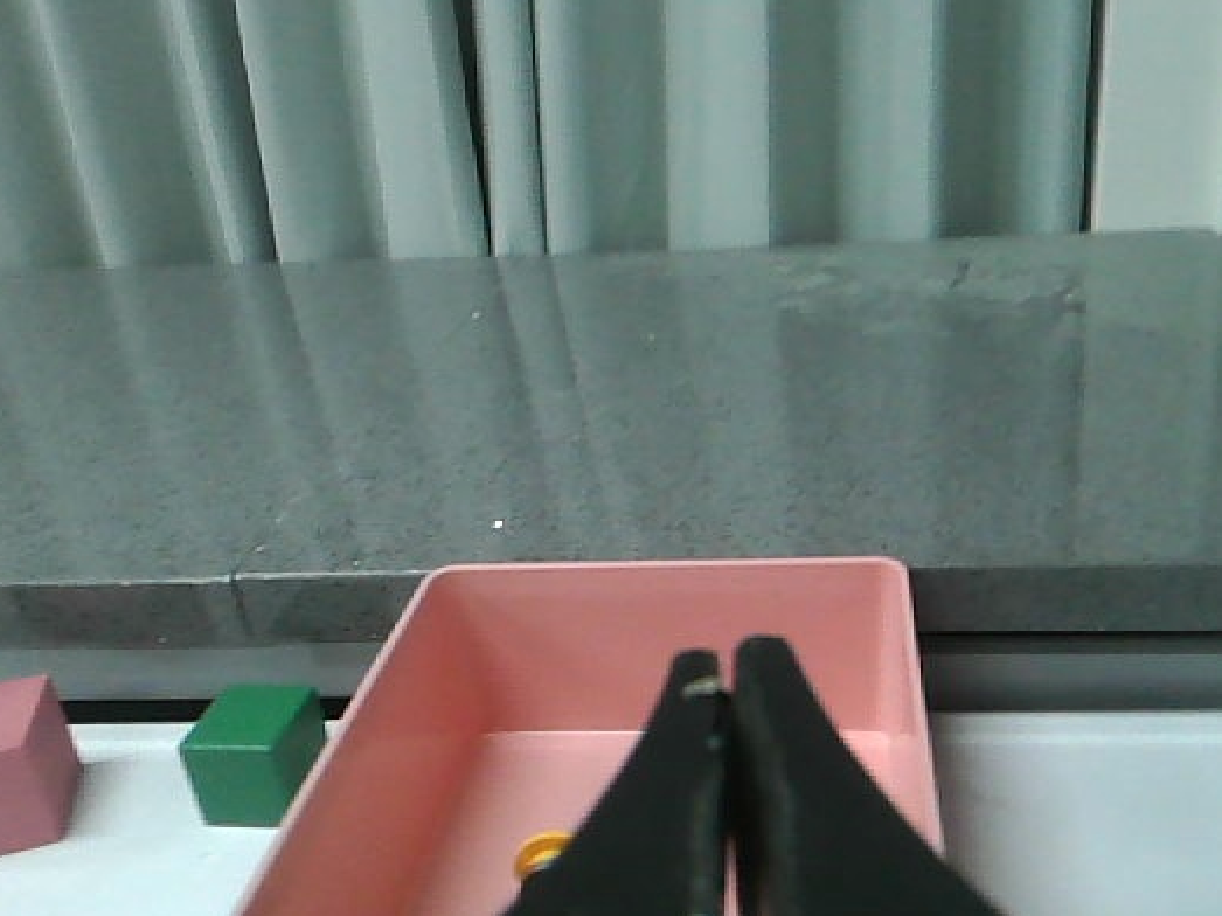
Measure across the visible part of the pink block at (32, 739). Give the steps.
Actual size ≈ 8.1 cm
Endpoints: (32, 678), (32, 847)
Size in the image = 847 - 678 = 169 px
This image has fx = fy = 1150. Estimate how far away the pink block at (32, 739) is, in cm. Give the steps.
Depth = focal length * actual size / size in the image = 1150 * 8.1 / 169 = 55.1 cm
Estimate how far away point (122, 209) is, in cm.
121.5
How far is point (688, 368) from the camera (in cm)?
85.0
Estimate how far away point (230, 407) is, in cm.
81.6
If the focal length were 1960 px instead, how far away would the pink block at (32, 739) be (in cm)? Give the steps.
Depth = focal length * actual size / size in the image = 1960 * 8.1 / 169 = 93.9 cm
